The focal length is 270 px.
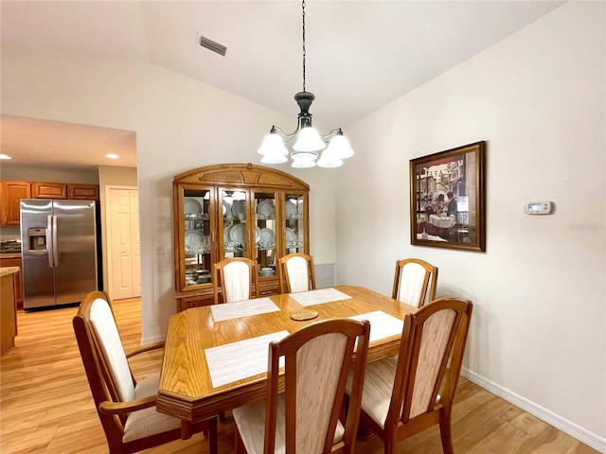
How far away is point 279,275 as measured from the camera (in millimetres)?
3127

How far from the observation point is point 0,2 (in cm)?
204

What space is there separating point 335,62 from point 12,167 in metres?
5.52

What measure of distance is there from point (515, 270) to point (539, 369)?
67 cm

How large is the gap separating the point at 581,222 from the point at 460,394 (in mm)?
1490

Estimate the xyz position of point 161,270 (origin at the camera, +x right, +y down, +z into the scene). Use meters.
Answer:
(-1.62, 0.49, 3.05)

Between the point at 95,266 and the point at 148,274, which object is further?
the point at 95,266

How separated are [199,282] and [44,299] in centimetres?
308

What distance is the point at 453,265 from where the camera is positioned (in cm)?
236

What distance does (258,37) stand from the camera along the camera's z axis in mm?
2287

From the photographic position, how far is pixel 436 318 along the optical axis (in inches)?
46.2

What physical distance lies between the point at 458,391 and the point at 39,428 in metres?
3.02

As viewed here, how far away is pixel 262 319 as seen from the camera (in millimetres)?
1729

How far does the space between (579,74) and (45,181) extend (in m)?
6.86

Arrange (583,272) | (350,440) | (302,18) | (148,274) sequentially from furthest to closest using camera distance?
(148,274)
(302,18)
(583,272)
(350,440)

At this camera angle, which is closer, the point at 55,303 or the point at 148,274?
the point at 148,274

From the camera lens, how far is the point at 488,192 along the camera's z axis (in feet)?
6.75

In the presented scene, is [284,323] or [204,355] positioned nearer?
[204,355]

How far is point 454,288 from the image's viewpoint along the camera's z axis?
235 centimetres

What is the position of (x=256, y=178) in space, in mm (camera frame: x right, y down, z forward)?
(-539, -561, 3070)

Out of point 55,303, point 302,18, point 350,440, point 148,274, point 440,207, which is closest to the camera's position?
point 350,440

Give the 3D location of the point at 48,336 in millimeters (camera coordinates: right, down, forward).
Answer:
(-3056, 1315, 3209)

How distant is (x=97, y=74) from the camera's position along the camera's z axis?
9.07 ft
